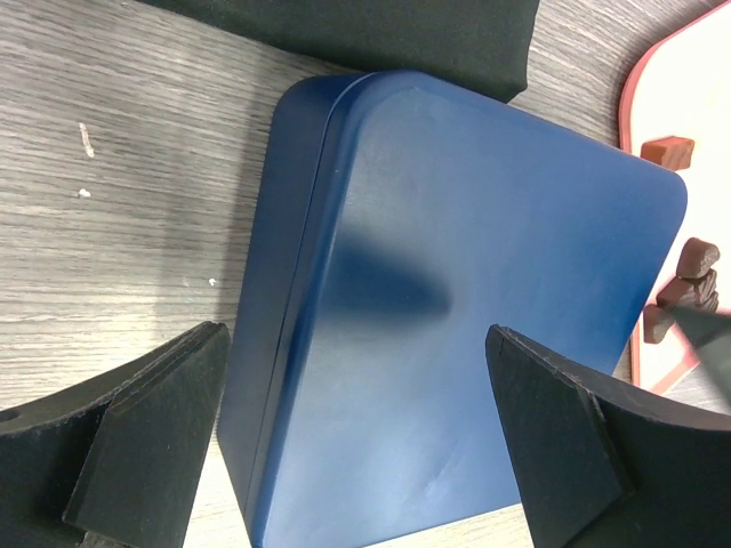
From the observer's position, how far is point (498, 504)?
0.725 feet

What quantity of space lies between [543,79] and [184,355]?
219 millimetres

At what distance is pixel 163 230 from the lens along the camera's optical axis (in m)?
0.17

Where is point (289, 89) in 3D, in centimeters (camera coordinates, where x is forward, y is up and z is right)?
(16.7, 7.0, -2.9)

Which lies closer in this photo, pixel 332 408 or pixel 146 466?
pixel 146 466

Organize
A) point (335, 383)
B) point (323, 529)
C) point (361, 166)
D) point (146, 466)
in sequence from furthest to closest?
point (323, 529), point (335, 383), point (361, 166), point (146, 466)

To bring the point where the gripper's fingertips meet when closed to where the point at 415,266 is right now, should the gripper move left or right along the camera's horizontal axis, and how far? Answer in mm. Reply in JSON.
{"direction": "right", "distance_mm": 19}

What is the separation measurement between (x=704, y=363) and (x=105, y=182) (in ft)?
0.97

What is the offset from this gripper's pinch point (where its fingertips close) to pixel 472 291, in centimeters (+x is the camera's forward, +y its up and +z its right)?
(1.0, 1.3, 4.1)

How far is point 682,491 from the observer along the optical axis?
0.06 meters

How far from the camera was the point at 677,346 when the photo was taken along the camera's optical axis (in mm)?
408

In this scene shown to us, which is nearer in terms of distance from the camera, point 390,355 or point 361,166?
point 361,166

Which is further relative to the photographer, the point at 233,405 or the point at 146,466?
the point at 233,405

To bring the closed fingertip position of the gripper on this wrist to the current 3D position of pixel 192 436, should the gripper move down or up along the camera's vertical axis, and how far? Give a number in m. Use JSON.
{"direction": "down", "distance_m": 0.024}

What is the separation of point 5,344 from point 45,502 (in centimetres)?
12.2

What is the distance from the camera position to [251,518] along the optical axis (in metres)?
0.15

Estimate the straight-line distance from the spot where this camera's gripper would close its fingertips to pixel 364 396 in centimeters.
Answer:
2.3

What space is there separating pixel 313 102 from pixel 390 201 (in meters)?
0.04

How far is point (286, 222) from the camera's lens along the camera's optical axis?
14.8 cm

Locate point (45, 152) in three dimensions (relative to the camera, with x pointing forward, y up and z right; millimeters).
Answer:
(143, 40, -104)

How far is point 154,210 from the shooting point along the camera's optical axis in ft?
0.54

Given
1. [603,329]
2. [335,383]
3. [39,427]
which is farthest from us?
[603,329]

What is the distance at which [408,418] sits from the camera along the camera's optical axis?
0.17 m

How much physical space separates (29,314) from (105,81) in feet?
0.28

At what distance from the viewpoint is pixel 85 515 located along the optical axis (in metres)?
0.07

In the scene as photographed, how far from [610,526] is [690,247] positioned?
35.4 centimetres

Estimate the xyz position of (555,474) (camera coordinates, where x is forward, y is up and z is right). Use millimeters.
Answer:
(97, -43, 41)
